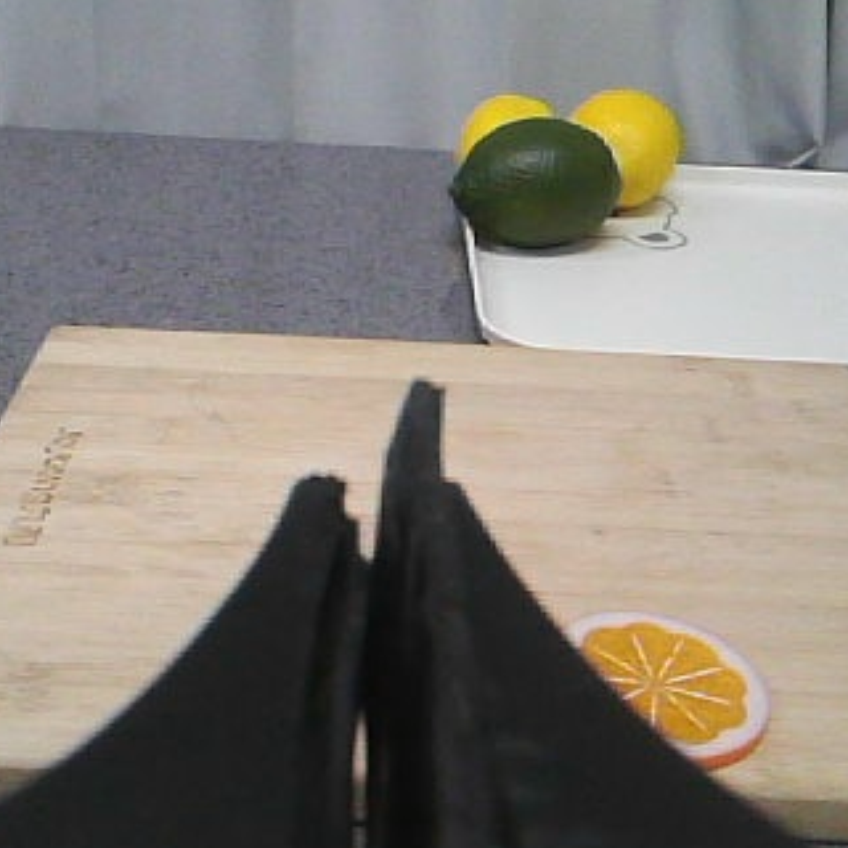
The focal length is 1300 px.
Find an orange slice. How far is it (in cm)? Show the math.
Position in the image: (682, 674)
Edge pixels: (617, 612), (754, 749)
Size in the image = √((754 − 617)² + (749 − 612)²) = 194 px
True size ≈ 5.6 cm
Distance from the camera = focal length × true size ÷ size in the image = 1300 × 5.6 ÷ 194 = 37.5 cm
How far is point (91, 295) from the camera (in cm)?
61.1
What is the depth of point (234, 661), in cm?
8.5
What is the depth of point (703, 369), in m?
0.53
